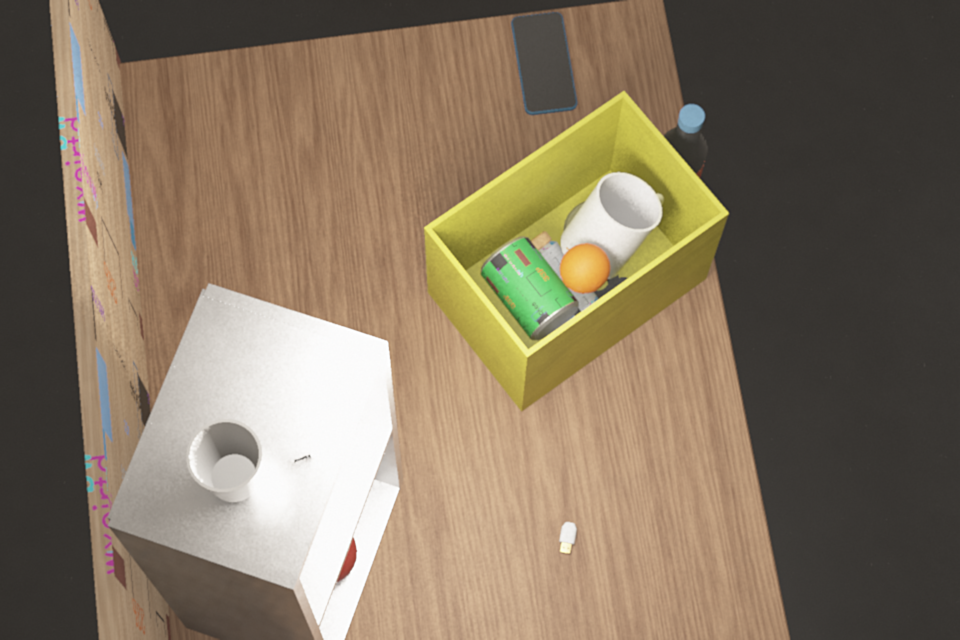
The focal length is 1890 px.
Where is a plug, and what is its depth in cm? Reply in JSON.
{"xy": [567, 537], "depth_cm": 232.1}
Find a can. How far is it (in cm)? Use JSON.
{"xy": [529, 288], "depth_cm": 226.2}
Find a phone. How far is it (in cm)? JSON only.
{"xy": [544, 63], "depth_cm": 253.9}
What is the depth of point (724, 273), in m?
3.125
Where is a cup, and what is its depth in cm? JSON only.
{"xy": [226, 459], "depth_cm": 180.5}
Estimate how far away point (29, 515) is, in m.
2.979
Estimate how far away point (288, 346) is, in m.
1.848
